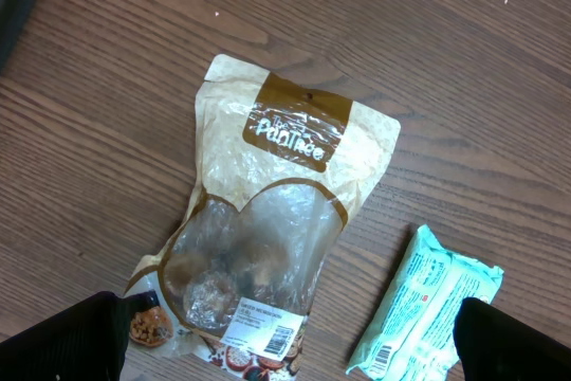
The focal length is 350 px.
The approach depth from the fingertips to the packet is about 122 millimeters.
Your fingertips get to the white barcode label if you move the hand 15 millimeters left, 114 millimeters down and 101 millimeters forward.
I need to move sideways to line up with the packet, and the move is 104 millimeters right.
